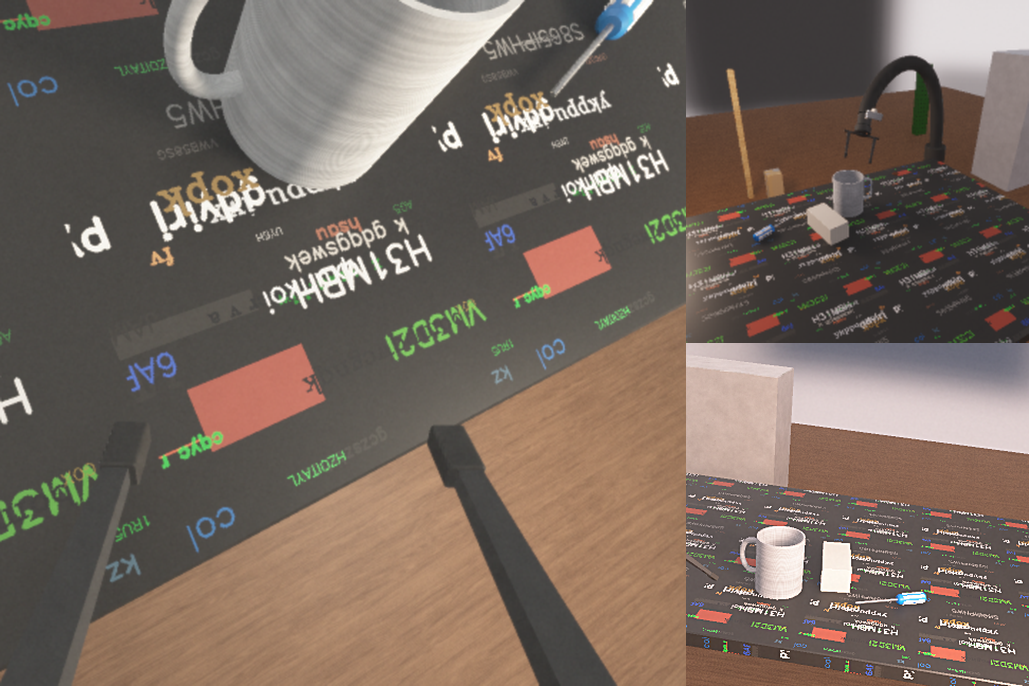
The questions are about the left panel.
Prompt: With 20 centimetres more along my pointing direction, would I still be short of the mug?
Options: No | Yes
Response: No

Prompt: How far is the mug displaced sideways from the gripper fingers, in cm?
Response: Right: 1.8 centimetres

Prompt: How far forward is the screwdriver, measured from the fingertips along where the gripper points?
Options: 16.5 centimetres | 10.0 centimetres | 27.4 centimetres
Response: 27.4 centimetres

Prompt: Tell me how to nudge the arm so it's aiming right at the screwdriver.
Options: left: 21.7 centimetres; down: 10.3 centimetres | right: 21.7 centimetres; down: 10.3 centimetres | right: 21.7 centimetres; up: 10.3 centimetres | left: 21.7 centimetres; up: 10.3 centimetres
Response: right: 21.7 centimetres; up: 10.3 centimetres

Prompt: Find the gripper-frame vertical offset from the pointing axis to the mug.
Options: up: 8.5 centimetres | down: 8.5 centimetres
Response: up: 8.5 centimetres

